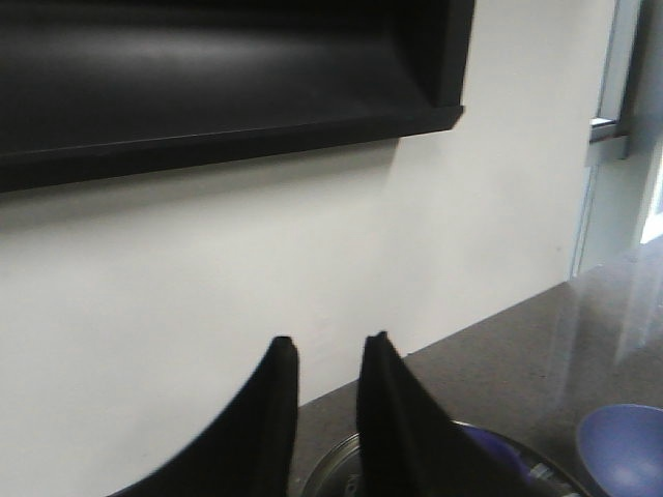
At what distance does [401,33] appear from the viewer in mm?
446

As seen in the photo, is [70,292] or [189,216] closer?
[70,292]

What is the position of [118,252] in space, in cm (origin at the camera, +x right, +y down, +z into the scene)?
(-16.0, 1.8, 38.4)

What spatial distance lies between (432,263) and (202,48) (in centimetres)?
38.4

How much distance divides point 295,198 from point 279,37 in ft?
0.472

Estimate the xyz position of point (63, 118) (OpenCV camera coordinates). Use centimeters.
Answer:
(-14.8, -6.0, 28.4)

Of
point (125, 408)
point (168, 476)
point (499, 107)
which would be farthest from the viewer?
point (499, 107)

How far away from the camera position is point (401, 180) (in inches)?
21.37

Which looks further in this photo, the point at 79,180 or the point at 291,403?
the point at 79,180

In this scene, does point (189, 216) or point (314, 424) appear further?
point (314, 424)

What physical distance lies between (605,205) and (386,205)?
131.2 cm

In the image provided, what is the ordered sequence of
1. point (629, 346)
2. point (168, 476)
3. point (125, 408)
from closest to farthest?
point (168, 476)
point (125, 408)
point (629, 346)

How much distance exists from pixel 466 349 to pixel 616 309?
0.881 ft

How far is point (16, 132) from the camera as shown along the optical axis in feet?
0.887

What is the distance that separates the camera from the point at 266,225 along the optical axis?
458mm

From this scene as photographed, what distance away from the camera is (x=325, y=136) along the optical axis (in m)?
0.386

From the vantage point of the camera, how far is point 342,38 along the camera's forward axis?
0.415m

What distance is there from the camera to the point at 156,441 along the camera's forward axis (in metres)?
0.461

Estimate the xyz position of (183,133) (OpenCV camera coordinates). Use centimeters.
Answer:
(-9.2, -5.9, 31.9)

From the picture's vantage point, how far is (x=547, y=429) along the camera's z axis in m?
0.537

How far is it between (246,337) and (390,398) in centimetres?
41.5

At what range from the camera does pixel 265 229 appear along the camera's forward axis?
0.458 meters

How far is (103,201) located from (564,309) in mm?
656
